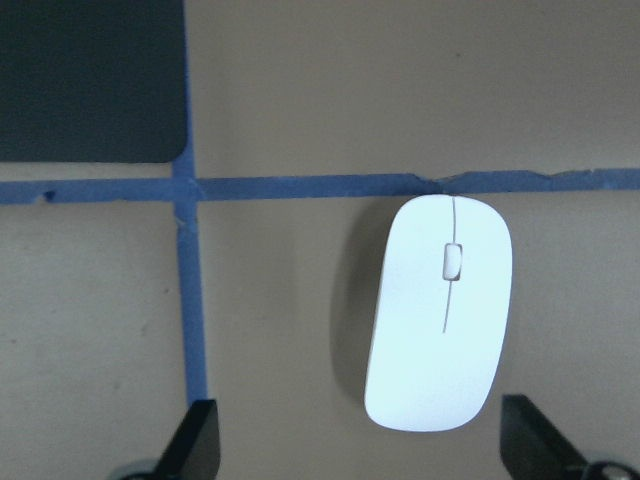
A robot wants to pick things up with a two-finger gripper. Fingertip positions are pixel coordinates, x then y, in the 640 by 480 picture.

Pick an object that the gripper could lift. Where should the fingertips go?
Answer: [[345, 299], [510, 315]]

